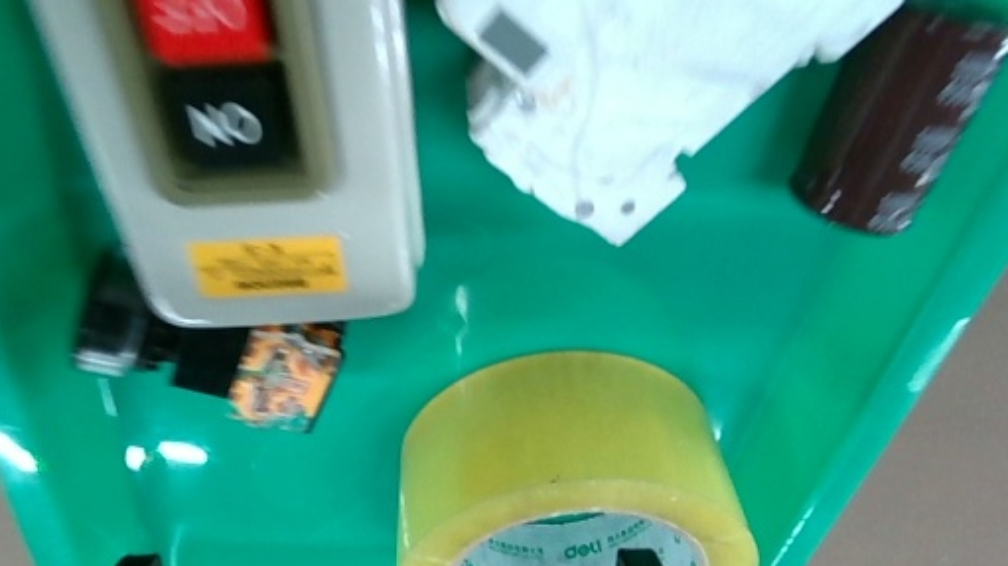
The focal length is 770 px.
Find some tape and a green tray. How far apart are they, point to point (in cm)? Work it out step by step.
Tape: pixel (557, 460), depth ~ 21.2 cm
Green tray: pixel (811, 328), depth ~ 23.2 cm
Gap across the image ~ 8.8 cm
Depth gap = 23.2 - 21.2 = 2.0 cm
Distance = sqrt(gap across the image**2 + depth gap**2) = sqrt(8.8**2 + 2.0**2) = 9.0 cm
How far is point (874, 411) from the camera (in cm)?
22.0
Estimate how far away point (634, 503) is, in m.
0.211
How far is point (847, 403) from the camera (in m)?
0.227
